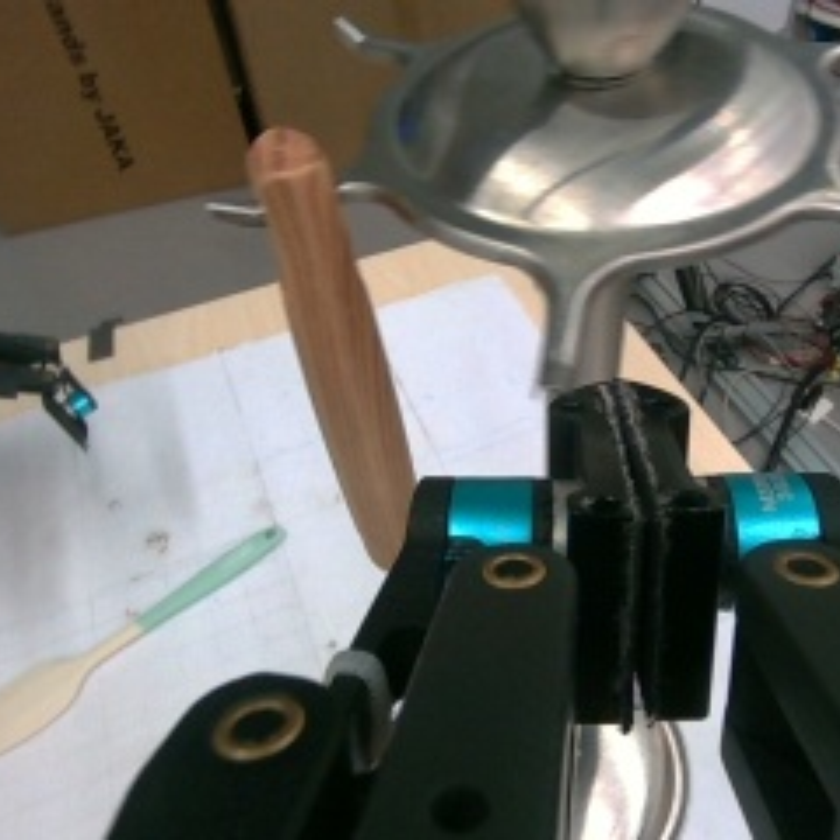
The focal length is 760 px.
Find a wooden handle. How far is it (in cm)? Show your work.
Position in the image: (327, 306)
Endpoints: (298, 356), (376, 335)
Span in pixels = √((376 - 298)² + (356 - 335)²) = 81 px
Real span ≈ 1.4 cm
Depth = focal length × real span / span in pixels = 760 × 1.4 / 81 = 13.1 cm
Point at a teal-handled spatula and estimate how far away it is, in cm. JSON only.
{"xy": [29, 705], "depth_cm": 45.3}
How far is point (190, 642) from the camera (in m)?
0.480
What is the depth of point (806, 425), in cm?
143.7
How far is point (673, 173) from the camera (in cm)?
11.8
